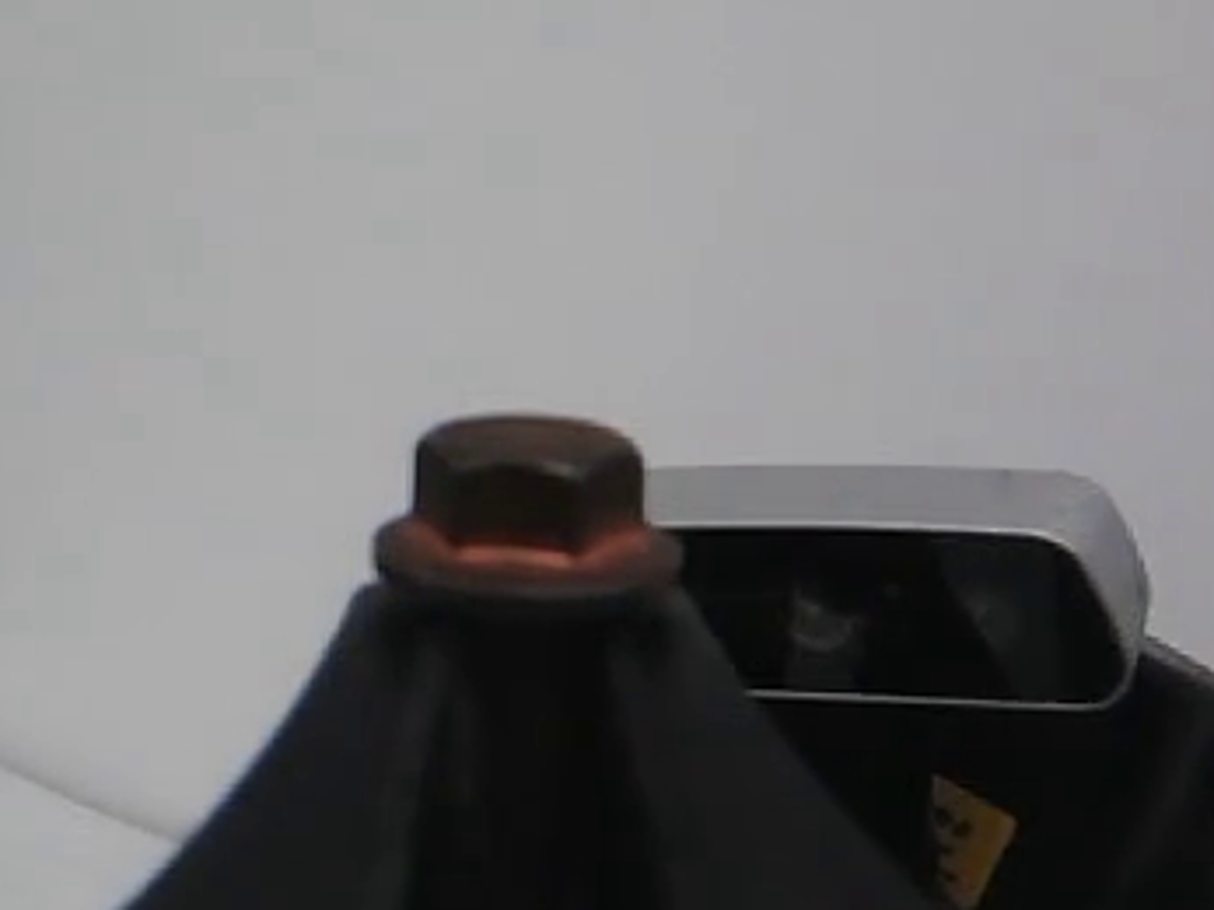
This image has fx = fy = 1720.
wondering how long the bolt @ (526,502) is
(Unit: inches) Around 0.6 inches, longest side.
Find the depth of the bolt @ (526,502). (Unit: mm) Depth: 106 millimeters.
